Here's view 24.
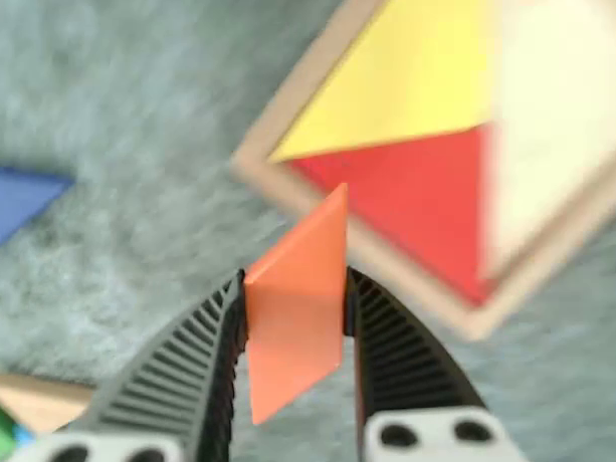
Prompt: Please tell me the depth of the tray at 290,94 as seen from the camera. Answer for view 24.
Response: About 139 mm.

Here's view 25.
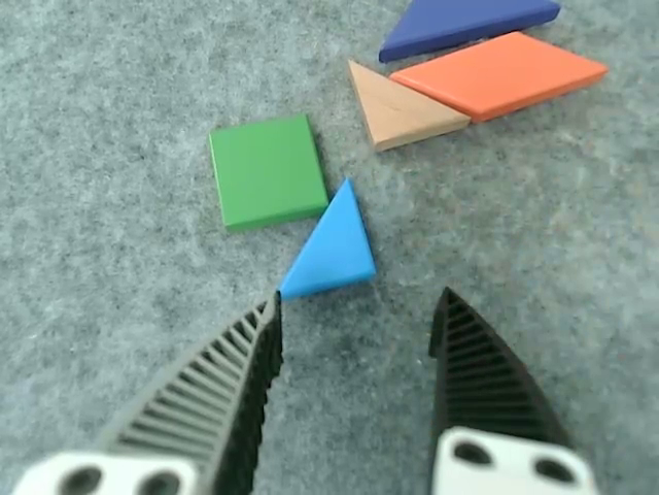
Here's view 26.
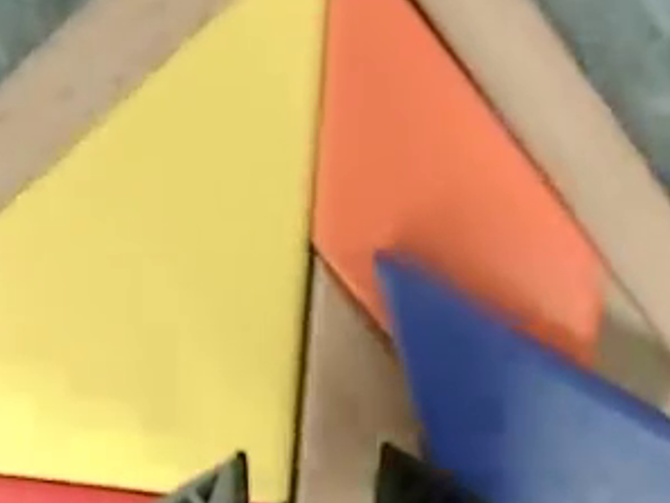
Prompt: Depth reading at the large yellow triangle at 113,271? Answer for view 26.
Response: About 117 mm.

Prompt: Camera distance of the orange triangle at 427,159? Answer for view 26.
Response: About 113 mm.

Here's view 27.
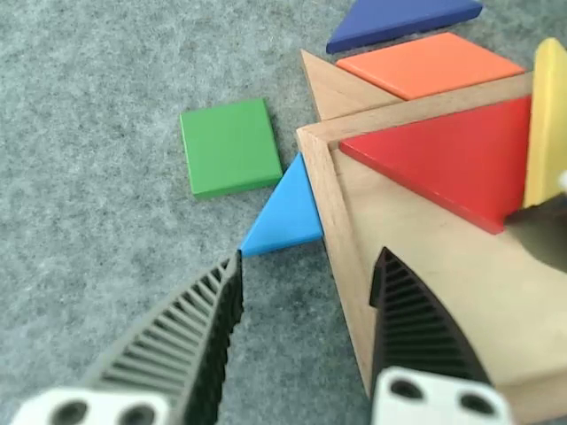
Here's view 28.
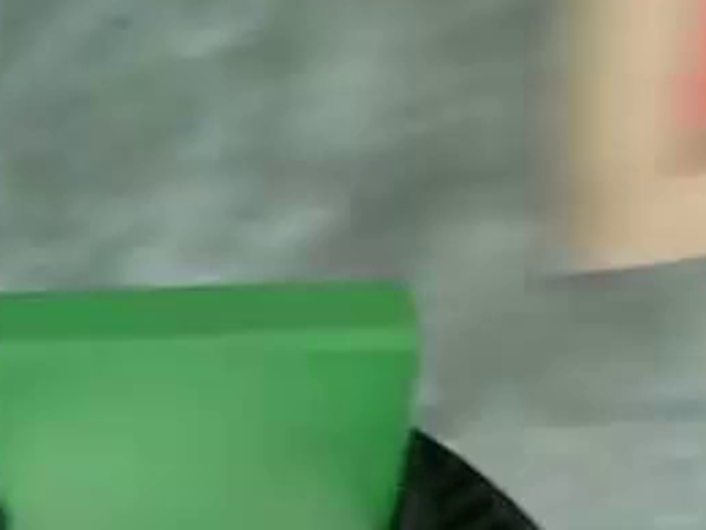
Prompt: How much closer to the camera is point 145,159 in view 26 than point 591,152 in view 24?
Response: 42 mm.

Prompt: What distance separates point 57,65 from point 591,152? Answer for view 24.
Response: About 179 mm.

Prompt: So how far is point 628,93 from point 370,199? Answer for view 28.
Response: About 27 mm.

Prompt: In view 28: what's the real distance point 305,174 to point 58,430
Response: About 41 mm.

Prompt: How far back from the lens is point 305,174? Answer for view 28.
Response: About 132 mm.

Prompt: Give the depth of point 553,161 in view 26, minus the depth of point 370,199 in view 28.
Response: -20 mm.

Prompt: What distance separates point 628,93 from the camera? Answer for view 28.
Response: About 126 mm.

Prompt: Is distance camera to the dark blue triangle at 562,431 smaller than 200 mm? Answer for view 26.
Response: Yep.

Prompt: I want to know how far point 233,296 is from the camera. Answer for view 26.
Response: About 117 mm.

